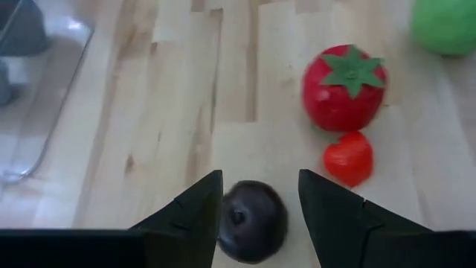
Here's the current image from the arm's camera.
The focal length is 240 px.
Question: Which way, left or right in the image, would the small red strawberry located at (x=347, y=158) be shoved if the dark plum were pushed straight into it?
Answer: right

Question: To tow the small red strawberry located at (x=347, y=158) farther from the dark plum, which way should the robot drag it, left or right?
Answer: right

